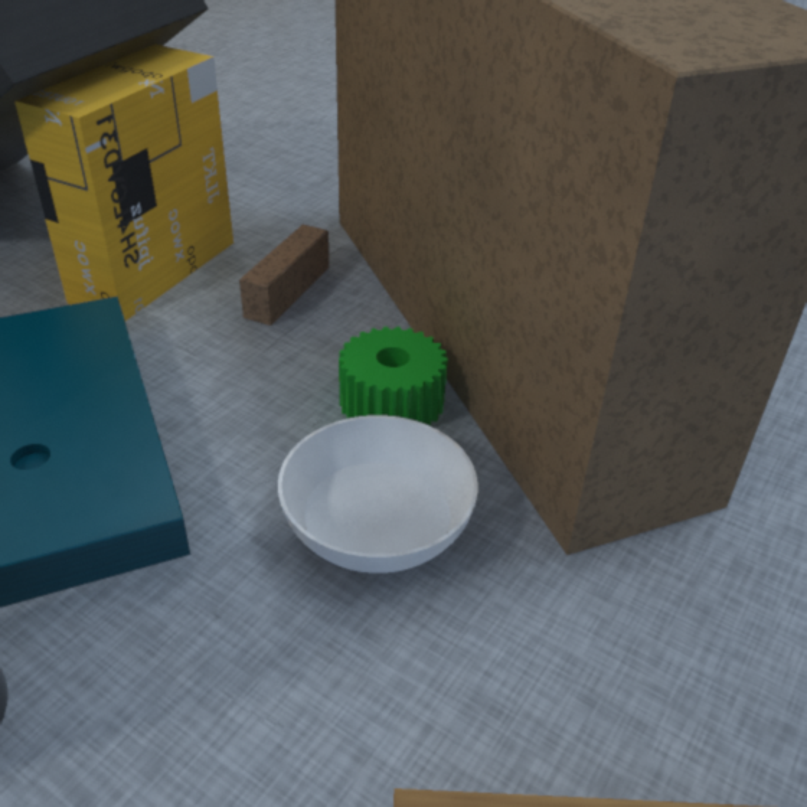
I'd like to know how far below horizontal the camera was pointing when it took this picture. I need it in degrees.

40

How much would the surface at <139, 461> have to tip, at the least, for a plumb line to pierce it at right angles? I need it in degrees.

0

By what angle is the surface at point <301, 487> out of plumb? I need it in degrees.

33

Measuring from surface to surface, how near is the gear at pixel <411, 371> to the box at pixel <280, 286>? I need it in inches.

2.2

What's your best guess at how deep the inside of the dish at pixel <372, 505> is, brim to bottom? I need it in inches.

0.6

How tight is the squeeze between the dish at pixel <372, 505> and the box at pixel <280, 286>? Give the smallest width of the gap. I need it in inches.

3.8

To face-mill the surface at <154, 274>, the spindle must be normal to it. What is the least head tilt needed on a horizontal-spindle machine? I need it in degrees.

0

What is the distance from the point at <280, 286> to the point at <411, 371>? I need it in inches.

3.7

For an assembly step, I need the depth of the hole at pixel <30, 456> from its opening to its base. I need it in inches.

0.2

